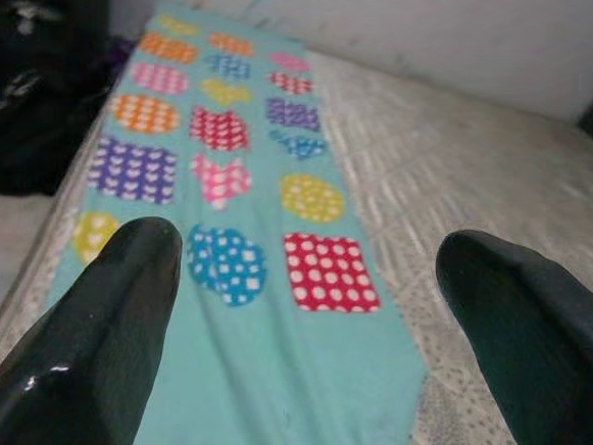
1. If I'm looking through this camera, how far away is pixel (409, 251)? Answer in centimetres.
~73.0 cm
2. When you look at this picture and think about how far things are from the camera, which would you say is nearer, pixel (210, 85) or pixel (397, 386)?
Pixel (397, 386)
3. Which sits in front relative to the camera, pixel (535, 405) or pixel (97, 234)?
Pixel (535, 405)
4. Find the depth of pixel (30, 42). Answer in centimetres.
~97.4 cm
